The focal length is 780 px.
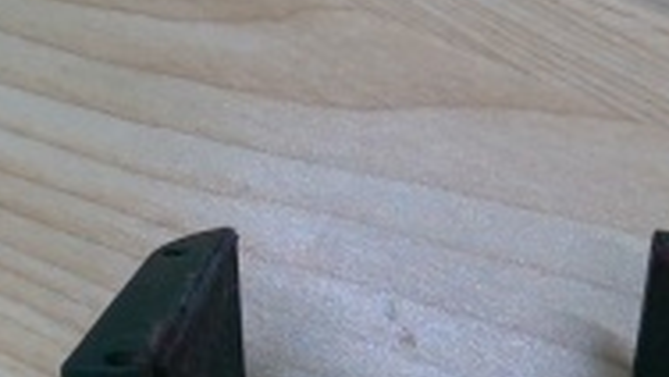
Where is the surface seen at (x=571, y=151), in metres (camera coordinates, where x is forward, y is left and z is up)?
(0.131, -0.040, 0.006)

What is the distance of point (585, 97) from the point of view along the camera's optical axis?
13.7 centimetres

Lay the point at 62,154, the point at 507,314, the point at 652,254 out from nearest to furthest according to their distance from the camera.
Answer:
the point at 652,254
the point at 507,314
the point at 62,154

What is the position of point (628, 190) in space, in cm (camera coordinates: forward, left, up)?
(12.6, -4.9, 0.0)

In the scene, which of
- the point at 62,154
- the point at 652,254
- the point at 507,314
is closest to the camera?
the point at 652,254

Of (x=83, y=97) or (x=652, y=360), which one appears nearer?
(x=652, y=360)

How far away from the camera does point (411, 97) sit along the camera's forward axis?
139 mm

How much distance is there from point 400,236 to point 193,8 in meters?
0.063

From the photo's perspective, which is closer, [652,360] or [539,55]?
[652,360]

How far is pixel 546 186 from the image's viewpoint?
12.7 cm

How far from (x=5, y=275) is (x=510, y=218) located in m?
0.080

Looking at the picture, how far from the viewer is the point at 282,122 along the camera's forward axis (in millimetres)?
137

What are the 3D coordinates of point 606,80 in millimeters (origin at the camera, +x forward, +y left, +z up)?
(139, -49, 19)

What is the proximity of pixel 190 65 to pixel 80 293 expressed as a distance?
47mm

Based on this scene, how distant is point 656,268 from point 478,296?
3.2 centimetres

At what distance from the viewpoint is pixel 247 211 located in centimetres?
12.7

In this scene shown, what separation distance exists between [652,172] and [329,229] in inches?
2.17

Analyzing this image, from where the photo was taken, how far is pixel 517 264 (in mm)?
119

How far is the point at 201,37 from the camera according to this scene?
149 mm

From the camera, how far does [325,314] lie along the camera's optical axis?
11.6 cm

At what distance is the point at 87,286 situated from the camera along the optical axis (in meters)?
0.120
